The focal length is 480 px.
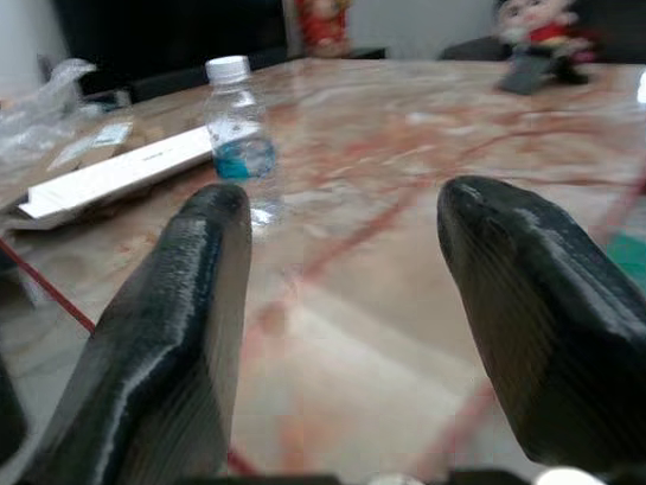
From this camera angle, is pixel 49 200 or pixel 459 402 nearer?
pixel 459 402

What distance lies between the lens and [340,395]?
0.237 metres

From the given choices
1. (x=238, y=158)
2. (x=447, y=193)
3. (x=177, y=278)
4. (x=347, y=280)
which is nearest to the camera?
(x=177, y=278)

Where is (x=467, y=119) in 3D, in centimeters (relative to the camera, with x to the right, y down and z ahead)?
(17.8, -15.3, 60.2)

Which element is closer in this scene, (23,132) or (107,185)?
(107,185)

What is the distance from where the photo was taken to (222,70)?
0.356 metres

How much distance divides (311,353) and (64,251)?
0.259 metres

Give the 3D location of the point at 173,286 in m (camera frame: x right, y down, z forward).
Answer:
(-0.019, 0.006, 0.060)

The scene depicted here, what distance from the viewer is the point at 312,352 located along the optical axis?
0.869ft

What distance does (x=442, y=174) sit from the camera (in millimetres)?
460

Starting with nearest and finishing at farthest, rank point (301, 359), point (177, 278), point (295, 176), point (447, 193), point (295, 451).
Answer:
point (177, 278) → point (447, 193) → point (295, 451) → point (301, 359) → point (295, 176)

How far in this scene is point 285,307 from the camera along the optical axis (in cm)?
30.2

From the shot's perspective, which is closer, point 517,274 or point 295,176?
point 517,274

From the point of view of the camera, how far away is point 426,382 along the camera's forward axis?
0.787 feet

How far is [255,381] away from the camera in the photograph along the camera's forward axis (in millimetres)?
250

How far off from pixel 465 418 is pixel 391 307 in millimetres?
85

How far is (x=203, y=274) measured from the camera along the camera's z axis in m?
0.062

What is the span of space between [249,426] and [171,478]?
169mm

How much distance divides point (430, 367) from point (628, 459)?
0.611 ft

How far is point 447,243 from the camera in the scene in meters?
0.096

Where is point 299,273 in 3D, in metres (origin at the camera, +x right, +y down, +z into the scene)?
(-0.018, 0.021, 0.334)

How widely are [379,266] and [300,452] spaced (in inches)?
6.02

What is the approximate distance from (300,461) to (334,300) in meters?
0.114
